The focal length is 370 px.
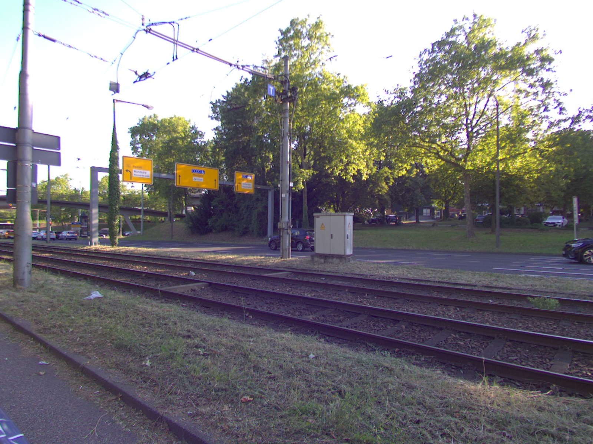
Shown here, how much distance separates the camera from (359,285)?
10.2 m

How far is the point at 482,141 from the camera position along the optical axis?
87.3ft

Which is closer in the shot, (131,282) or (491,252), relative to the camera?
(131,282)

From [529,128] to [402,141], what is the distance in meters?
8.29

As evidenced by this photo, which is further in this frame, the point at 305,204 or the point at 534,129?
the point at 305,204

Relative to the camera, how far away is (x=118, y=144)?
81.2 ft

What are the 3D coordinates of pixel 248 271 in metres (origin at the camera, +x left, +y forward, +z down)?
(1.75, 13.15, 1.70)

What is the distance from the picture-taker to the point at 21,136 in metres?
7.94

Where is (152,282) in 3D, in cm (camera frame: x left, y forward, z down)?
(414, 1043, 170)

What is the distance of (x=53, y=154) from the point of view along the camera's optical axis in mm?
8684

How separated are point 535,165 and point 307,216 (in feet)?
68.4

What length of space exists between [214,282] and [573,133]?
94.4ft

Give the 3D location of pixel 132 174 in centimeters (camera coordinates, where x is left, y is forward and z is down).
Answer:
(1287, 2845, -366)

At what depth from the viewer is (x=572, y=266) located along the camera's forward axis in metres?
15.2

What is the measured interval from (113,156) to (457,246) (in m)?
25.0

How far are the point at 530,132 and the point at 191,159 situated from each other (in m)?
35.5

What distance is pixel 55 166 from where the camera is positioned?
871 cm

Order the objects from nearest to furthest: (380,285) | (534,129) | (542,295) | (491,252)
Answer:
1. (542,295)
2. (380,285)
3. (491,252)
4. (534,129)

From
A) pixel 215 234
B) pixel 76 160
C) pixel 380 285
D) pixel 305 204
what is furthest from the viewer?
pixel 215 234

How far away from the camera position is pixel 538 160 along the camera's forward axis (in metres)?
28.4

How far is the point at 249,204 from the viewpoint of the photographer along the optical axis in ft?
151

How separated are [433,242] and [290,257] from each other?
736 inches
